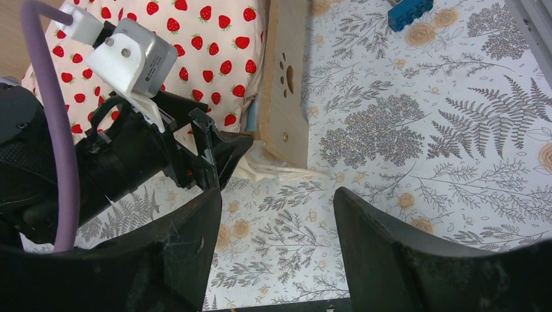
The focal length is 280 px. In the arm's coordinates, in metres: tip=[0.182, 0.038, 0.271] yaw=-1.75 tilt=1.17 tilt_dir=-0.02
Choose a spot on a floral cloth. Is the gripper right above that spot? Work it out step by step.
Floral cloth: pixel (428, 103)
Where the gripper would land: (351, 218)
Offset right in the image ~ 0.119 m
Offset up in the image ~ 0.154 m
Image right, in the arm's axes = (cos(yaw), sin(yaw)) = (cos(-1.75), sin(-1.75)) = (-0.178, -0.984)
Image up, in the arm's axes = (-sin(yaw), cos(yaw)) = (0.984, -0.178)
Move = offset right * image right + offset up * image up = 0.119 * (-0.178, -0.984) + 0.154 * (0.984, -0.178) = (0.130, -0.145) m
Target = tip + move = (0.182, 0.038) + (0.130, -0.145) = (0.312, -0.107) m
Length of the move = sqrt(0.130**2 + (-0.145)**2) = 0.195 m
Lined up (within 0.02 m)? 0.195 >= 0.02, so no
